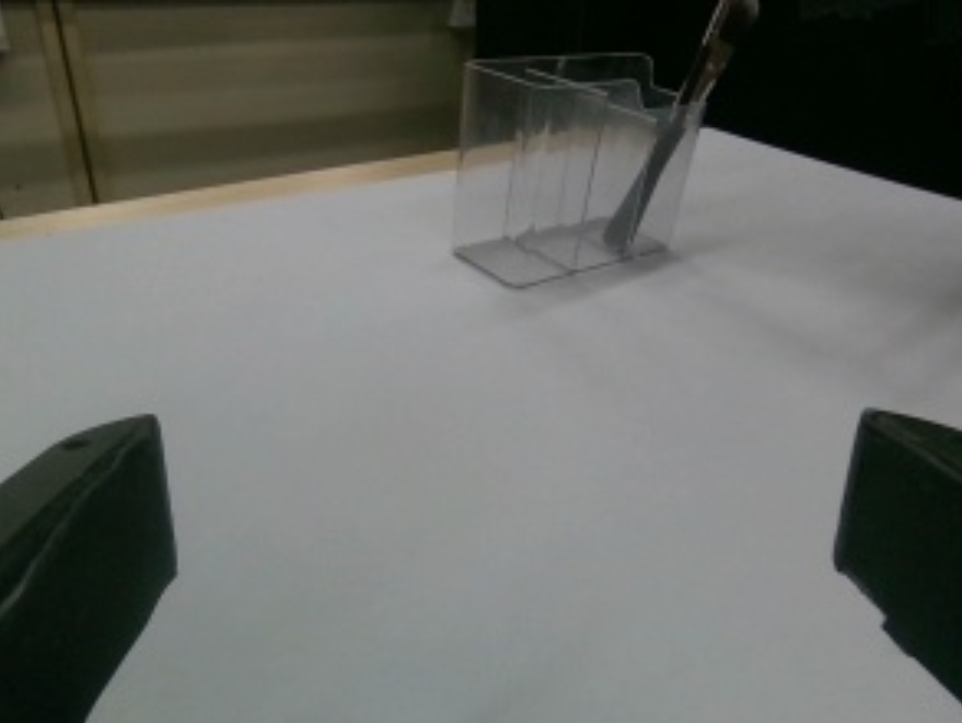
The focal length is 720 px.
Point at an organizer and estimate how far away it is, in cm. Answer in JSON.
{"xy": [566, 116], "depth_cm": 32.8}
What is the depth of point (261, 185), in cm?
54.2
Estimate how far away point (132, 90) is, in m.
1.364
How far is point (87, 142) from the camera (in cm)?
135.5
